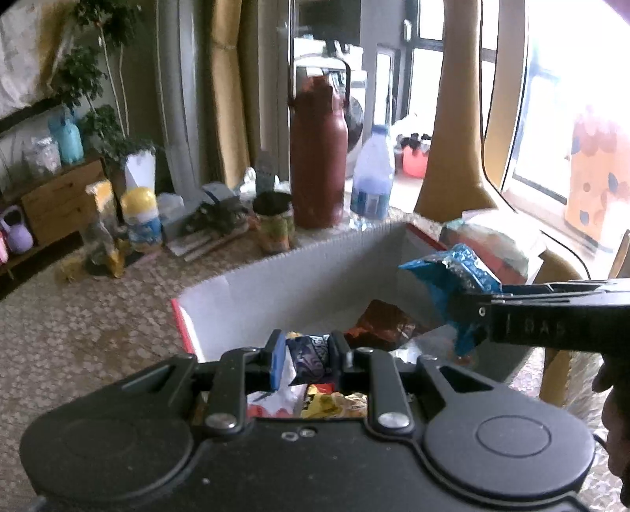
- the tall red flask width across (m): 0.096
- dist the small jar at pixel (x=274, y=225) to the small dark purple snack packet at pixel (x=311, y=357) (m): 0.318
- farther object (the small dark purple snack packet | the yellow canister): yellow canister
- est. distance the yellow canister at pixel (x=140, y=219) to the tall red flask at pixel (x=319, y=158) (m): 0.308
